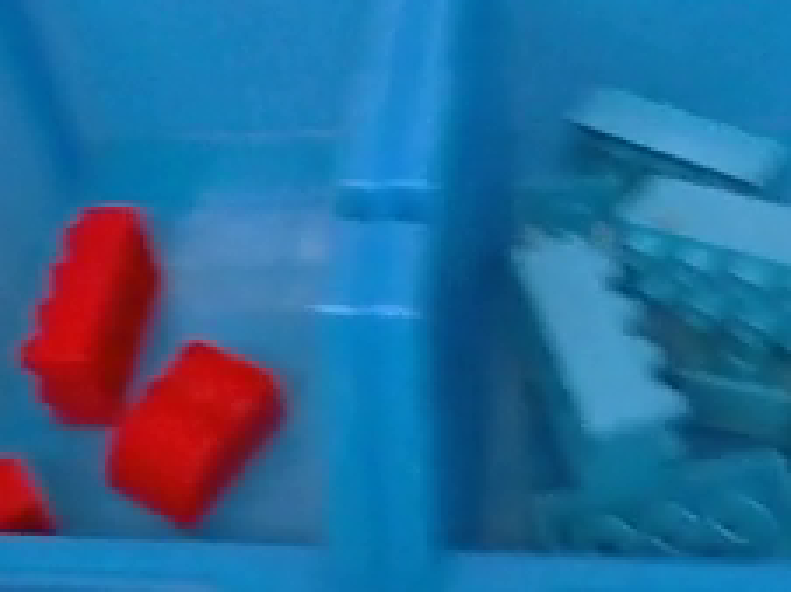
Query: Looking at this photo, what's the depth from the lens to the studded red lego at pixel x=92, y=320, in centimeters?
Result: 40.0 cm.
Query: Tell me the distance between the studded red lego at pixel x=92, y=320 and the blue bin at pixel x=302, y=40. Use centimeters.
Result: Straight line: 12.8 cm.
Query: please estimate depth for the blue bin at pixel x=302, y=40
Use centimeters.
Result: Approximately 45.4 cm.
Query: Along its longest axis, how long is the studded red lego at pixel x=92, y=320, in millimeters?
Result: Maybe 68 mm.
